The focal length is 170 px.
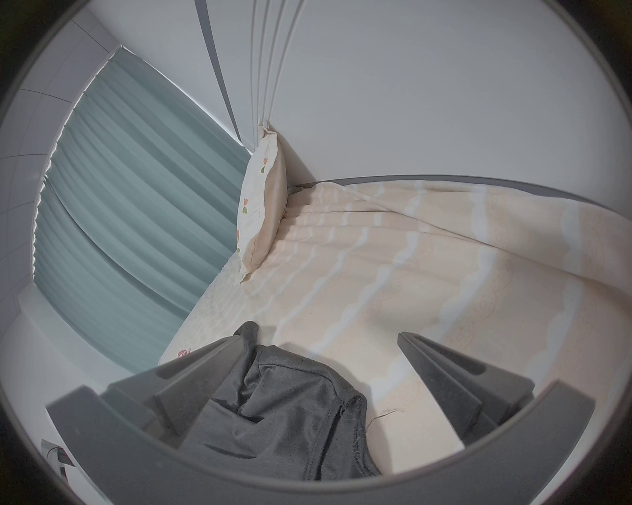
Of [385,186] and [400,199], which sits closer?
[400,199]

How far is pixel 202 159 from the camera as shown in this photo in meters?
1.097

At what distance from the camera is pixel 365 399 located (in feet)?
0.347

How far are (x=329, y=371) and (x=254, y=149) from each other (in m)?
0.953

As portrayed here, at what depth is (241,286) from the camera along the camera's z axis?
0.472 m

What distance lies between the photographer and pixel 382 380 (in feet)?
0.362

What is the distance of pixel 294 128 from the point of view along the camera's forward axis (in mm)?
301

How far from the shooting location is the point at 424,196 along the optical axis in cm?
17.0

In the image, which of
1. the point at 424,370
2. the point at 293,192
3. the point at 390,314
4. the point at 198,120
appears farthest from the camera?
the point at 198,120

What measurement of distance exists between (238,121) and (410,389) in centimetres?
82.1

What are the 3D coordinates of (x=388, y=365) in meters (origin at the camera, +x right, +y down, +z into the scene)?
(0.059, 0.090, 0.115)

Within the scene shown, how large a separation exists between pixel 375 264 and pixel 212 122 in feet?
5.237

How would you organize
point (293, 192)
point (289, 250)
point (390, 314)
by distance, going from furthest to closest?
point (293, 192)
point (289, 250)
point (390, 314)

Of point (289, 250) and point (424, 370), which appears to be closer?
point (424, 370)

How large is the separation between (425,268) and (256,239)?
40.5 centimetres

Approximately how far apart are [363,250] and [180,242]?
1585mm

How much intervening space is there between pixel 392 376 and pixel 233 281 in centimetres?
60.6

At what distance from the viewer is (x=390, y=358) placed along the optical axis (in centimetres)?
11.9

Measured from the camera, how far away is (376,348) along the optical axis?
0.132 m

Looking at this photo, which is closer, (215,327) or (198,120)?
(215,327)

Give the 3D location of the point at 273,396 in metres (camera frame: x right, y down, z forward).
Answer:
(-0.045, 0.152, 0.145)

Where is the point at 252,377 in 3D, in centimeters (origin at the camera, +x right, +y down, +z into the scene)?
(-8.1, 16.0, 18.2)

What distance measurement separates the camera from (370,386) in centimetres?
11.3
